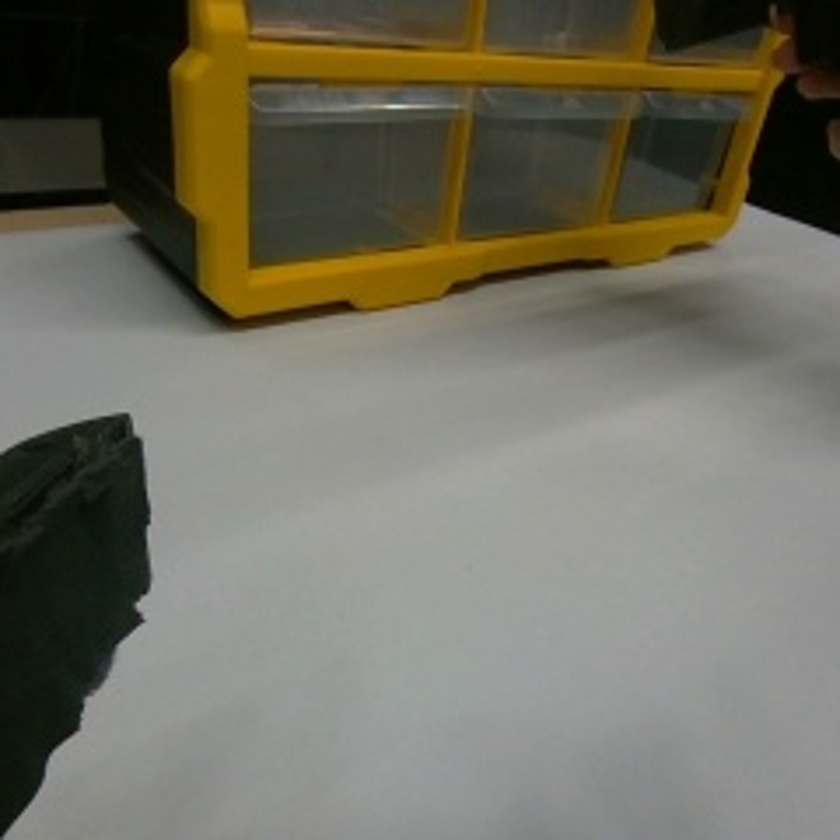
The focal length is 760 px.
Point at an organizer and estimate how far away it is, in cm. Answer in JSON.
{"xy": [376, 148], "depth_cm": 35.8}
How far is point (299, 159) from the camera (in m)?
0.338
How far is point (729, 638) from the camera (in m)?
0.226
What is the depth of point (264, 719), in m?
0.182
